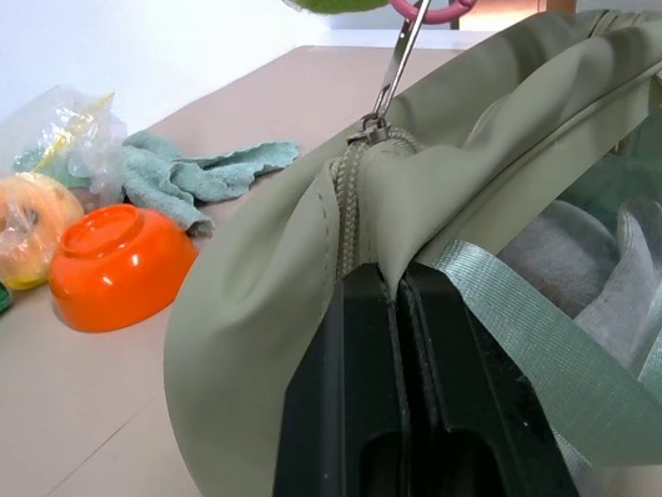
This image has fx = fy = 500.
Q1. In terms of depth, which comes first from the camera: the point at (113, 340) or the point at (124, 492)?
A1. point at (124, 492)

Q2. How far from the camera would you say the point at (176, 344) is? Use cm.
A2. 12.0

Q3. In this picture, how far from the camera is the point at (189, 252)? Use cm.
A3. 36.5

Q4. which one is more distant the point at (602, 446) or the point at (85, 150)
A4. point at (85, 150)

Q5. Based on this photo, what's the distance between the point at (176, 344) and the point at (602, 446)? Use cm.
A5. 10.0

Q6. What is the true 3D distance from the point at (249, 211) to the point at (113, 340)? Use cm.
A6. 24.2

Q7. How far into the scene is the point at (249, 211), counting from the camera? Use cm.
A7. 12.9

